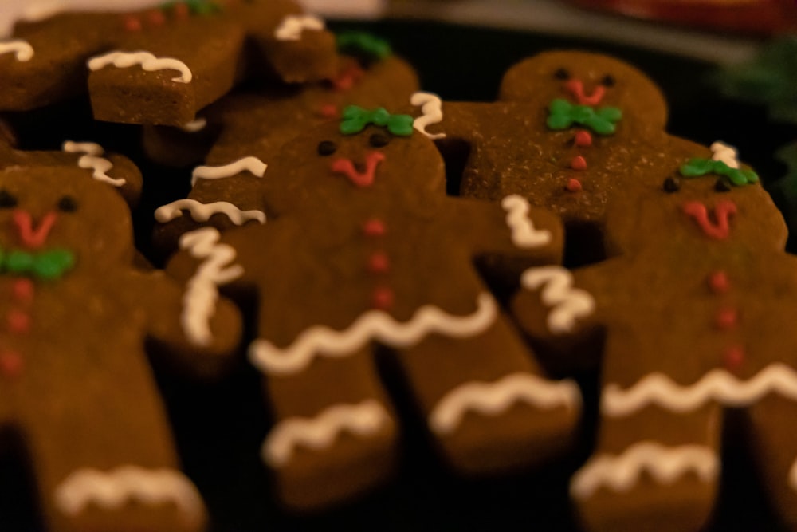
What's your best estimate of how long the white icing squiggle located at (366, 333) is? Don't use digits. Five centimetres
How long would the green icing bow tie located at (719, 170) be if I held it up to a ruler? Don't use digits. Two centimetres
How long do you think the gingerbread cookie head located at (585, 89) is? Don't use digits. Five centimetres
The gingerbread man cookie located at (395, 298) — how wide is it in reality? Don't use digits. Eight centimetres
